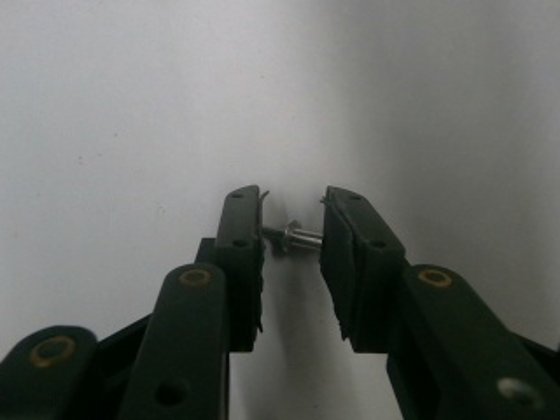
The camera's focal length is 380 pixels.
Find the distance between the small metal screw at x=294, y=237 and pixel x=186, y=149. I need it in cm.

4.1 centimeters

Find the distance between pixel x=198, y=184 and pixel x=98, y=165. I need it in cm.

3.1 centimeters

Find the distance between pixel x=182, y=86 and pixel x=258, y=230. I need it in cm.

5.7 centimeters

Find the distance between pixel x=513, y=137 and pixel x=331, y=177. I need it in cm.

5.4 centimeters

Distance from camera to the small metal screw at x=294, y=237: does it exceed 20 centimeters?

nope

